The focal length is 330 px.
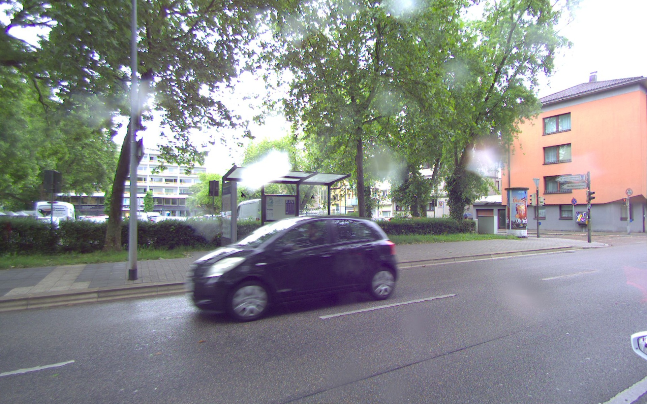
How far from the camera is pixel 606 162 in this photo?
28295 millimetres

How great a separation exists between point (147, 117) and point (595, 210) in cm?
3556

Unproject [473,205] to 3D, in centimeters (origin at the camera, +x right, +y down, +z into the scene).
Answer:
(1743, 13, 3919)

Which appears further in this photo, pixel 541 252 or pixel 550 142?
pixel 550 142

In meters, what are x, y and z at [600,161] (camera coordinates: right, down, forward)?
(23.68, -3.60, 28.66)

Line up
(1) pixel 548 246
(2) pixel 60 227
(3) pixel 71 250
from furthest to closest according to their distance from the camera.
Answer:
(1) pixel 548 246, (2) pixel 60 227, (3) pixel 71 250

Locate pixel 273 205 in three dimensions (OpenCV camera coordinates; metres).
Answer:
(-2.08, 0.05, 13.12)

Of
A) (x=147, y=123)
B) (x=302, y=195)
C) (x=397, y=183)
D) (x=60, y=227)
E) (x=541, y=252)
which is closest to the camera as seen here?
(x=60, y=227)

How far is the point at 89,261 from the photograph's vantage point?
8.76 m

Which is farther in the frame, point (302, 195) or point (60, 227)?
point (302, 195)

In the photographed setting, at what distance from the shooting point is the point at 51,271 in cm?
755

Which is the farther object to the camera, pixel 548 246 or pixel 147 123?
pixel 147 123

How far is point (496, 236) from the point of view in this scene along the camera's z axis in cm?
1762

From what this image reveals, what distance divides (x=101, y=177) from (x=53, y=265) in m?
51.6

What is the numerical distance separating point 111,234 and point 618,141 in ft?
118

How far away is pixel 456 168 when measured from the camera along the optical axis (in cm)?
2092

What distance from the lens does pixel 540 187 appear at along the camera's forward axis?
107 feet

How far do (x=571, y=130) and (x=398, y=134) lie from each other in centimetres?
2258

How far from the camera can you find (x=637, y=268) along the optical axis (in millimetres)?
8901

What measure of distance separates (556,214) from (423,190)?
52.5 ft

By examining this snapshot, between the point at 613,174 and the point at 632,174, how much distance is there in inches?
47.0

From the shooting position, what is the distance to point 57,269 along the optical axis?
7720 mm

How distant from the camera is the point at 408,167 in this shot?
1017 inches
